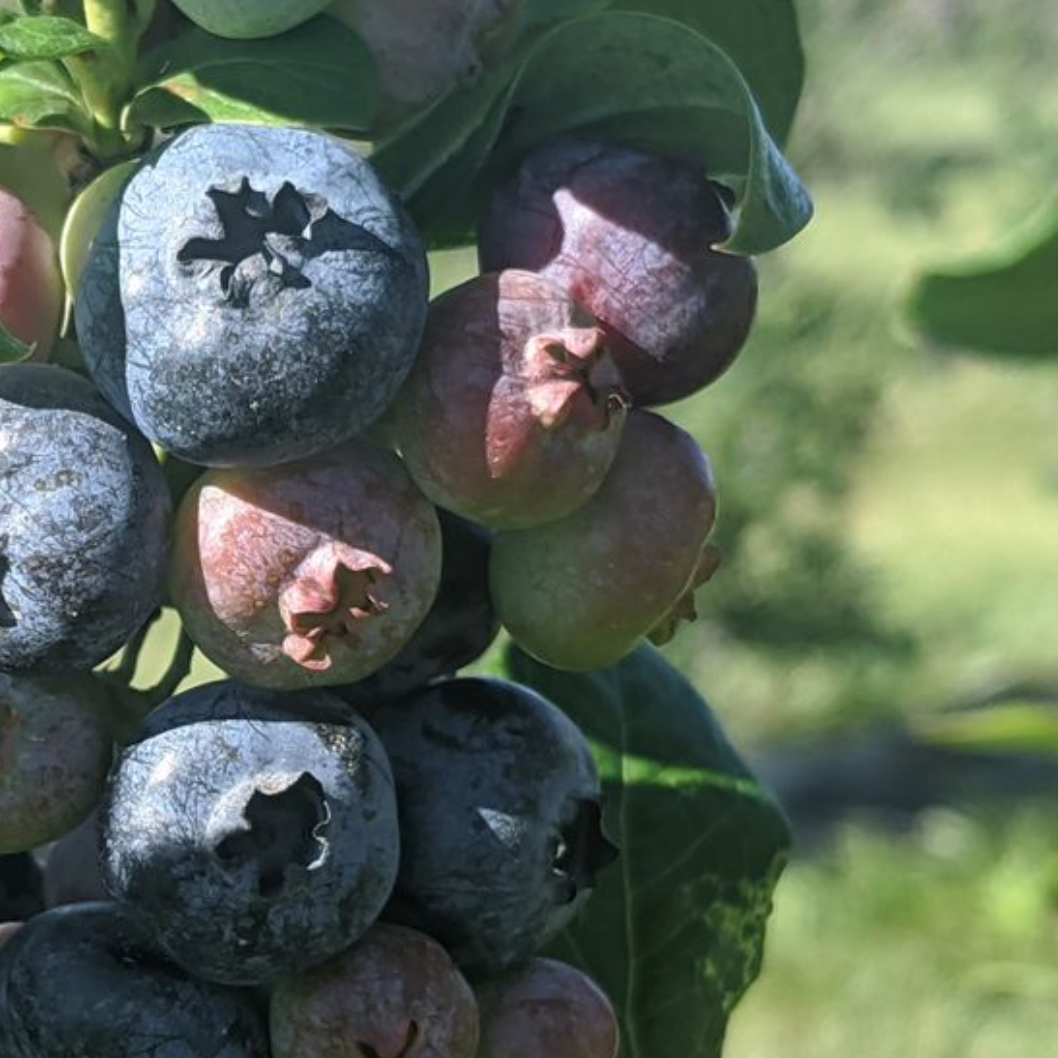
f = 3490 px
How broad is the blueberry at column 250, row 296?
1.6 cm.
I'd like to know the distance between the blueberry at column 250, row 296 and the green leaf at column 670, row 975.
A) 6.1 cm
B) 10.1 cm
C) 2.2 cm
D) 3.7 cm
A)
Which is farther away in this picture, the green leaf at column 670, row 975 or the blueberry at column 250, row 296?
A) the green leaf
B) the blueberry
A)
